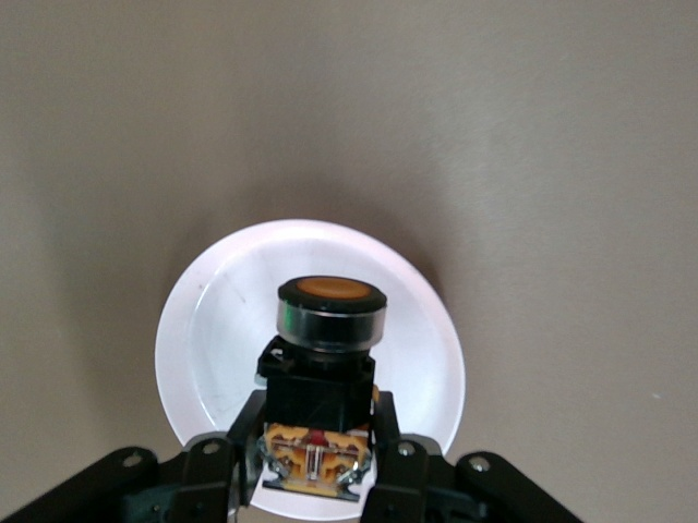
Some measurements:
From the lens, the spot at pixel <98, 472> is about one hundred five millimetres away.
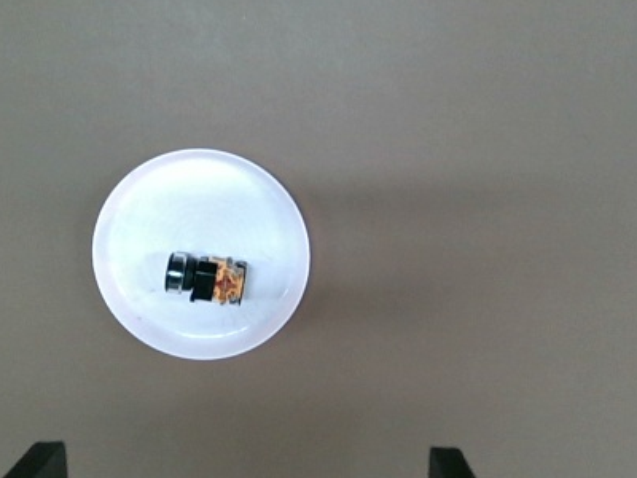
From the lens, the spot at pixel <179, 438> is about five hundred seventy-seven millimetres away.
